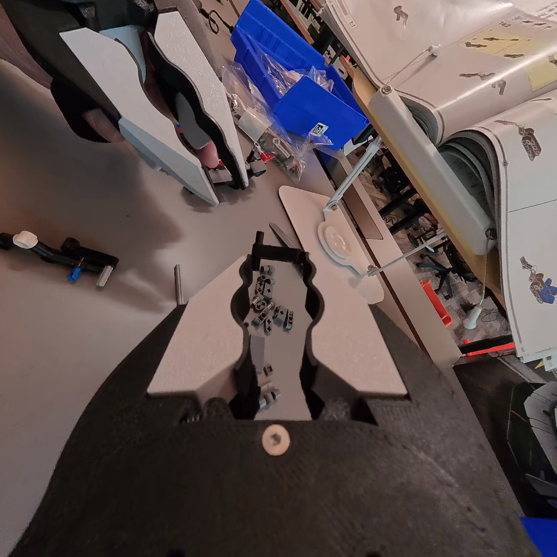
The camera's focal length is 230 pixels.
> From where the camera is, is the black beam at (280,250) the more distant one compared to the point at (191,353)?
Yes
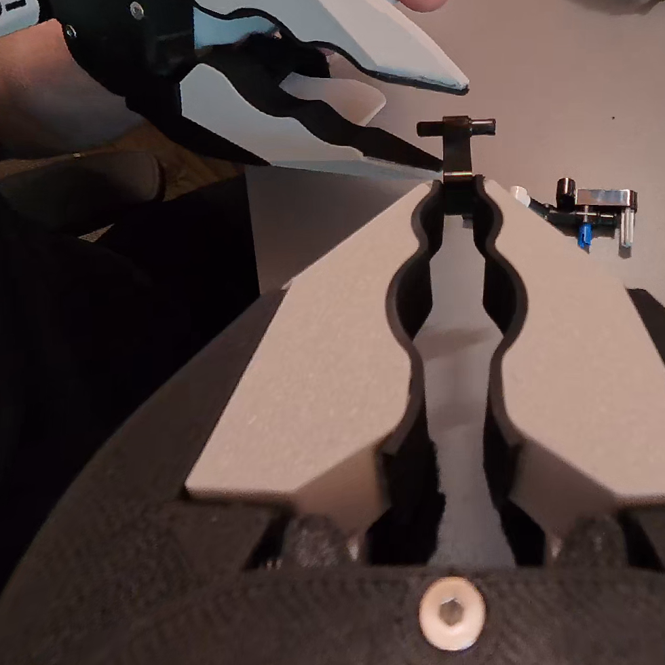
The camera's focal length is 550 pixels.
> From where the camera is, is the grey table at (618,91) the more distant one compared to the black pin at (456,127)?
Yes
